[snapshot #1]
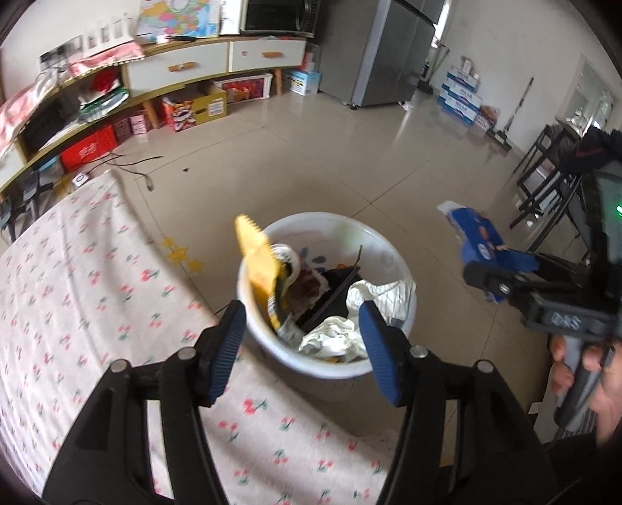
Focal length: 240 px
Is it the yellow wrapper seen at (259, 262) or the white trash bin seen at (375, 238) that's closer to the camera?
yellow wrapper
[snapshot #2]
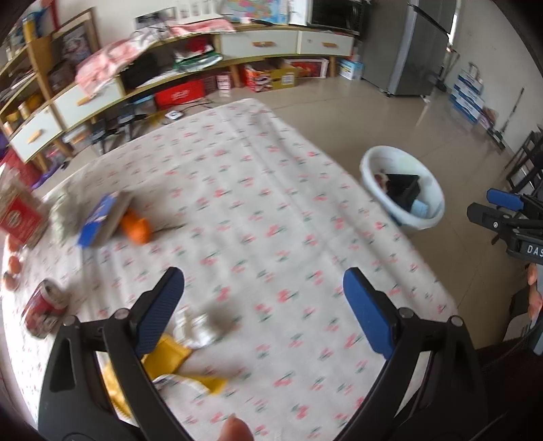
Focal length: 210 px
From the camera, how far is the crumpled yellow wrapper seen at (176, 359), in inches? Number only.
6.1
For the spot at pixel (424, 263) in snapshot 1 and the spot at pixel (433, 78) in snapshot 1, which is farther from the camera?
spot at pixel (433, 78) in snapshot 1
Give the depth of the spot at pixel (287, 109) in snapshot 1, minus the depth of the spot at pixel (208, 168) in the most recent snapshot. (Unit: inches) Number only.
33.0
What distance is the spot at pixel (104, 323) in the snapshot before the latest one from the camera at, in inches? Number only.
5.9
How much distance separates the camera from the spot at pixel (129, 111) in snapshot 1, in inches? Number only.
28.1
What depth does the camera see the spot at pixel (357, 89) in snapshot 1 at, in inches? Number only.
46.1
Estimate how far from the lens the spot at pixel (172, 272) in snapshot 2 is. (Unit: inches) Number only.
3.9
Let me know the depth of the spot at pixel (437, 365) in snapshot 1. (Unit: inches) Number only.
2.6
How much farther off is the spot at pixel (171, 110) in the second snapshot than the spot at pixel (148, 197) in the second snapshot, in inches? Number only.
27.6
